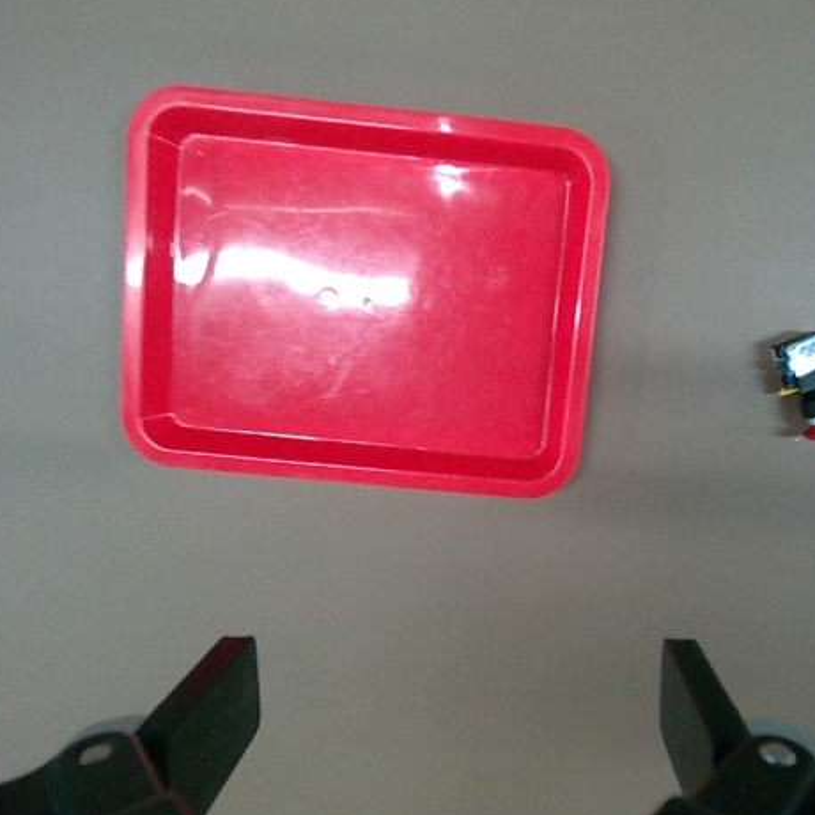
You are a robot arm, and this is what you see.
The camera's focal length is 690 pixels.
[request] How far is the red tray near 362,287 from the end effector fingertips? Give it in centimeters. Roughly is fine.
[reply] Something like 39 cm.
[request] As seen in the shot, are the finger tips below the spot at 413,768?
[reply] No.
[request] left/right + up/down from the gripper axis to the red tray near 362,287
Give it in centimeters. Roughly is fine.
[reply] Shift 10 cm left and 13 cm up.
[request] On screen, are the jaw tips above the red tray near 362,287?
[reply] No.
